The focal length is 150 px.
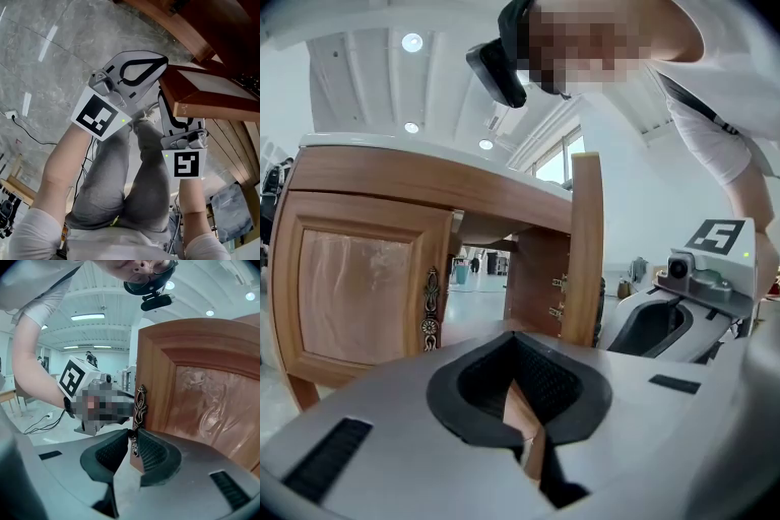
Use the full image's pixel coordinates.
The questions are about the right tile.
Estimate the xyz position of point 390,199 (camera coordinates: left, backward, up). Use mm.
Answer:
(177, -162, 83)

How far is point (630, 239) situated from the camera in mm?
2374

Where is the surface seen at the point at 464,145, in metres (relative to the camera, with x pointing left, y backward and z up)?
(2.711, -6.237, 5.687)

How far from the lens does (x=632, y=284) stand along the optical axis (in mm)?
2146

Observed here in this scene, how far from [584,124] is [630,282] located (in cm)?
424.3

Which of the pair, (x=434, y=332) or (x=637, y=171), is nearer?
(x=434, y=332)

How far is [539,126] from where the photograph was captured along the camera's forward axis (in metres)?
4.253

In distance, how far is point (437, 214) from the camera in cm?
19.3

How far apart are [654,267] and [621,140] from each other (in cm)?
265.4

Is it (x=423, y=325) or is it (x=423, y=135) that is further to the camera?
(x=423, y=135)

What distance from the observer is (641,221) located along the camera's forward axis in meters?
2.203

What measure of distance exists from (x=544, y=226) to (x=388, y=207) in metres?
0.255

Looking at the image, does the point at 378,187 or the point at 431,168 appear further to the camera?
the point at 431,168

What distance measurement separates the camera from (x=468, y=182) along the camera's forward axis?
212mm

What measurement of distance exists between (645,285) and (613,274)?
597 millimetres

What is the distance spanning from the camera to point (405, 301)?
18.0 centimetres

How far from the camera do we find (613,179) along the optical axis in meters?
2.653
